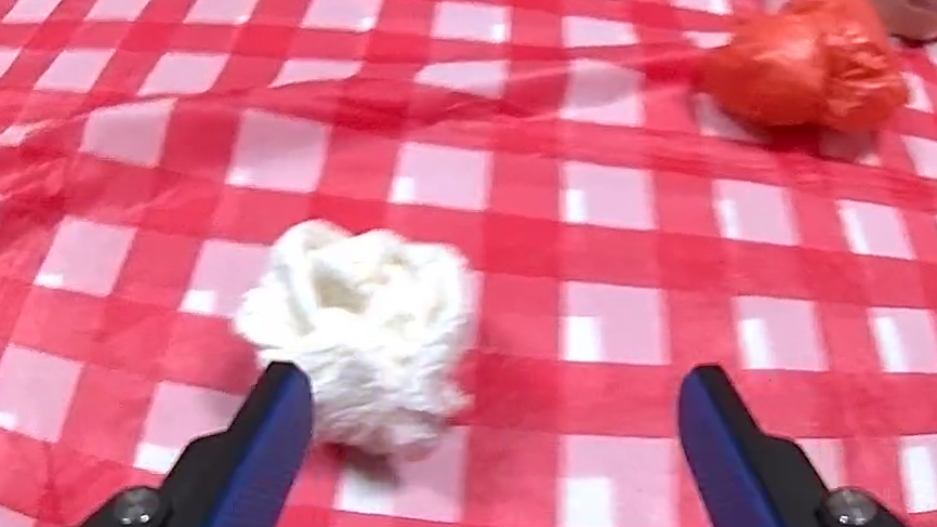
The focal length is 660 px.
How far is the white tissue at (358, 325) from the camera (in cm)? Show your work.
Actual span ≈ 5.9 cm
Edge pixels: (330, 440), (383, 230)
Apparent span = √((383 − 330)² + (440 − 230)²) = 217 px
Distance = focal length × actual span ÷ apparent span = 660 × 5.9 ÷ 217 = 17.9 cm
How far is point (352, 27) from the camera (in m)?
0.303
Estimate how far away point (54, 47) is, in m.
0.279
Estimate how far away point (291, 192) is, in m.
0.237
